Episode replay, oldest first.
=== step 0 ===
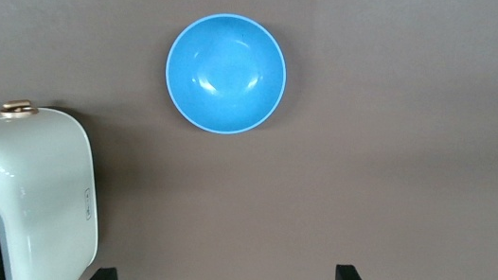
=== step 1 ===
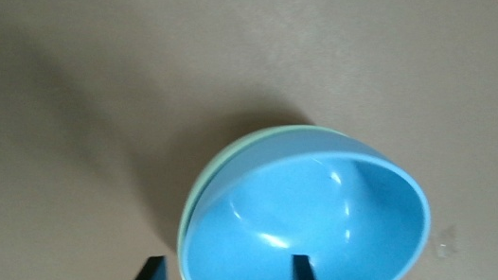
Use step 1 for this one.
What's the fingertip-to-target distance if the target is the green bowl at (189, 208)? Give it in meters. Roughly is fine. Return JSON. {"value_m": 0.05}
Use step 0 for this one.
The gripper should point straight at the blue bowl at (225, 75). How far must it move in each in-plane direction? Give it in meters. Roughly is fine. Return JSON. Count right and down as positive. {"right_m": -0.02, "down_m": -0.11}
